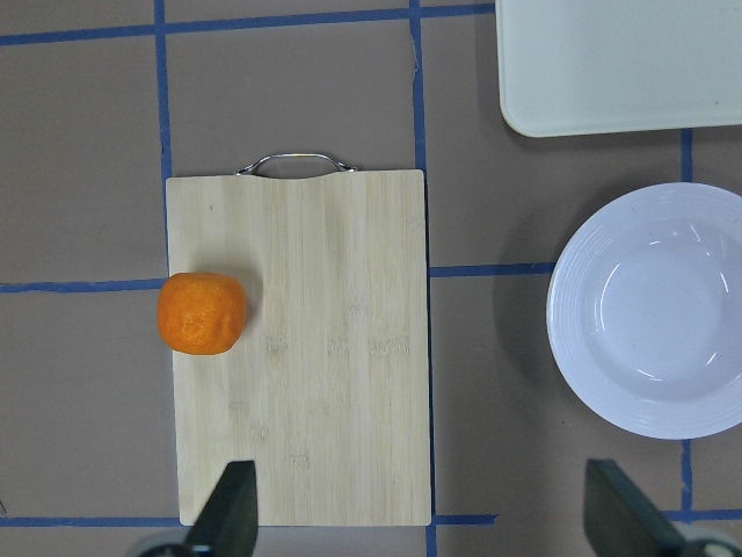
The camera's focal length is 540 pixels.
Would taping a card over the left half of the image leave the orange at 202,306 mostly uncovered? no
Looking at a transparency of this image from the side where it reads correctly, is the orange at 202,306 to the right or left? left
